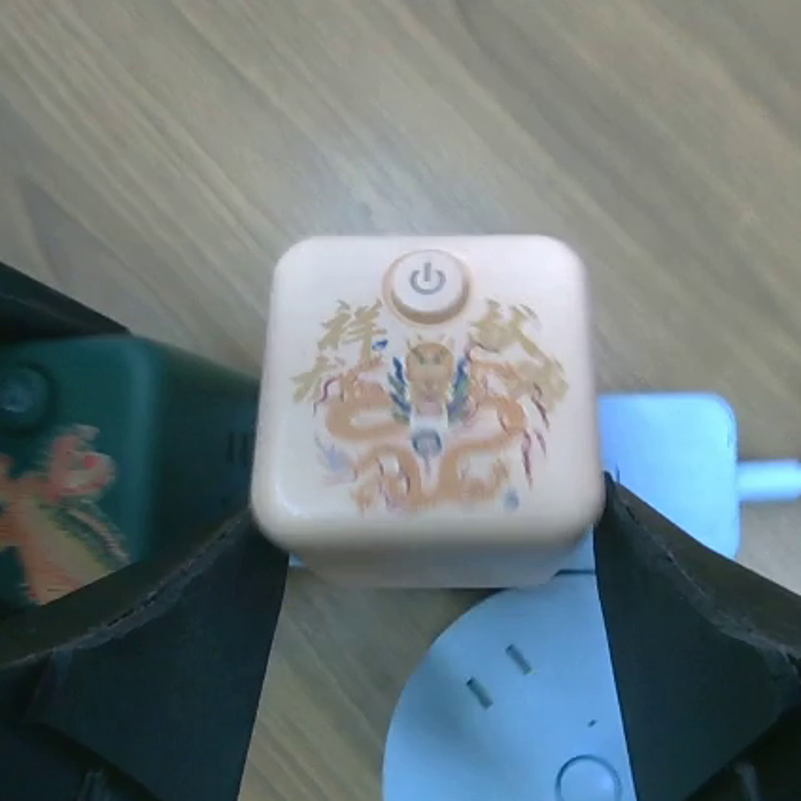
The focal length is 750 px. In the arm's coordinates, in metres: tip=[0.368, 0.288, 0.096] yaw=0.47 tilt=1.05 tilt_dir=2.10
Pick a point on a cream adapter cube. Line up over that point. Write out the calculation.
Cream adapter cube: pixel (427, 458)
Spot straight below the gripper: (440, 504)
Error right in the picture ≈ 0.003 m
Error up in the picture ≈ 0.005 m
Picture right, in the arm's axes = (cos(yaw), sin(yaw)) = (cos(0.47), sin(0.47)) = (0.892, 0.453)
Picture up, in the arm's axes = (-sin(yaw), cos(yaw)) = (-0.453, 0.892)
Move = error right × picture right + error up × picture up = 0.003 × (0.892, 0.453) + 0.005 × (-0.453, 0.892) = (0.000, 0.006) m
Goal = tip + move = (0.368, 0.288) + (0.000, 0.006) = (0.368, 0.294) m
Length of the move = √(0.000² + 0.006²) = 0.006 m
Lined up to begin with (within 0.02 m)? 0.006 < 0.02, so yes
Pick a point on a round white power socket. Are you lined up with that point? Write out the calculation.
Round white power socket: pixel (507, 762)
Spot straight below the gripper: (440, 504)
Error right in the picture ≈ 0.009 m
Error up in the picture ≈ -0.062 m
Picture right, in the arm's axes = (cos(yaw), sin(yaw)) = (cos(0.47), sin(0.47)) = (0.892, 0.453)
Picture up, in the arm's axes = (-sin(yaw), cos(yaw)) = (-0.453, 0.892)
Move = error right × picture right + error up × picture up = 0.009 × (0.892, 0.453) + (-0.062) × (-0.453, 0.892) = (0.036, -0.051) m
Goal = tip + move = (0.368, 0.288) + (0.036, -0.051) = (0.404, 0.237) m
Length of the move = √(0.036² + (-0.051)²) = 0.062 m
Lined up (within 0.02 m)? 0.062 ≥ 0.02, so no
